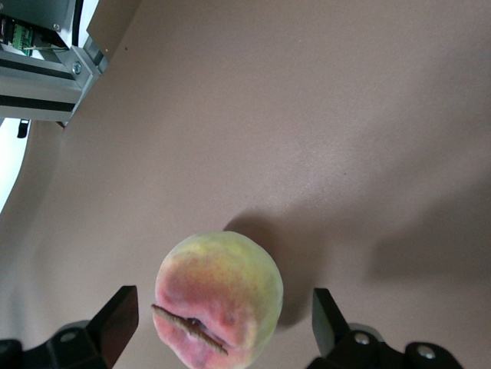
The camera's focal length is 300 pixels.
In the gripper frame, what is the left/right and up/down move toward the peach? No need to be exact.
The gripper is lined up with the peach once it moves 0 cm to the left and 1 cm up.
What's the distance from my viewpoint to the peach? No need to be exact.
The peach lies at roughly 15 cm from the camera.
